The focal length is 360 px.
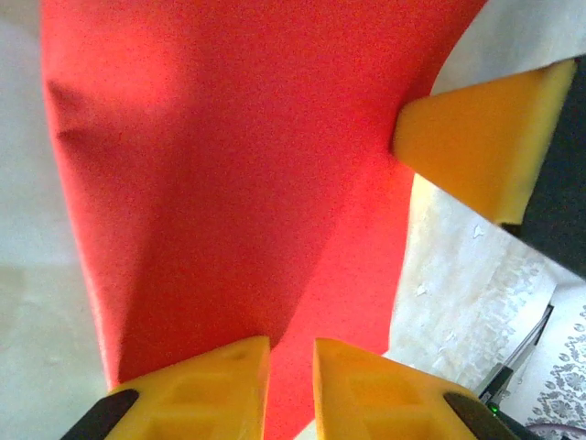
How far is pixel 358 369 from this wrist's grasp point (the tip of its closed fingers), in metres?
0.026

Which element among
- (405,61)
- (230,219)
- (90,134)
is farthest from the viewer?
(405,61)

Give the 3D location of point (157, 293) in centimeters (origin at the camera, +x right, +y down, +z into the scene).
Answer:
(-2.3, 1.3, 6.5)

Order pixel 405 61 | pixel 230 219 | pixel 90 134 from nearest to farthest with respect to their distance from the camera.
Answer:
pixel 90 134 < pixel 230 219 < pixel 405 61

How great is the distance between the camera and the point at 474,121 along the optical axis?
7.9 cm

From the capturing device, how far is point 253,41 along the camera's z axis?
2.37 inches

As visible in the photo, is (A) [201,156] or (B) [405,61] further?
(B) [405,61]

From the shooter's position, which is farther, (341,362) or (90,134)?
(341,362)

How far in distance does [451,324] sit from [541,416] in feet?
2.021

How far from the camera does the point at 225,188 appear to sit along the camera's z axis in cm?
6.7

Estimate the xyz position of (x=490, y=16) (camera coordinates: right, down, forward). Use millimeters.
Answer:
(65, -66, 113)

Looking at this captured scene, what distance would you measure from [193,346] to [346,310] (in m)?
0.052

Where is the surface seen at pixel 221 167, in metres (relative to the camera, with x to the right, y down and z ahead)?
(-0.012, -0.010, 0.065)

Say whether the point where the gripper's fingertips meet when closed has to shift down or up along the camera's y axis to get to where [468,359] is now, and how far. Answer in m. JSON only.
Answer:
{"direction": "down", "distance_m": 0.071}

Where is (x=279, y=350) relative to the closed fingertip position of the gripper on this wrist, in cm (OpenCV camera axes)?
(-0.3, 0.0, 0.2)

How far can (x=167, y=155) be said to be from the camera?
5.7 centimetres

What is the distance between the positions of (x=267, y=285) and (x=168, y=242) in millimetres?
28

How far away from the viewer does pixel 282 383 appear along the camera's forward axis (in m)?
0.102

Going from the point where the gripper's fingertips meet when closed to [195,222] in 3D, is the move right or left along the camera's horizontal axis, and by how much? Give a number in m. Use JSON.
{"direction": "left", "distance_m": 0.017}

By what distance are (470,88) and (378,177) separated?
31 millimetres

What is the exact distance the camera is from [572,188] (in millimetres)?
70

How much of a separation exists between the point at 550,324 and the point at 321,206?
70.2 centimetres

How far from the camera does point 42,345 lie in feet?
0.181

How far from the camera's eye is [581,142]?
6.8 cm

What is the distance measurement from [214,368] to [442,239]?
116mm

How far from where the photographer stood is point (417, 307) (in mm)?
161
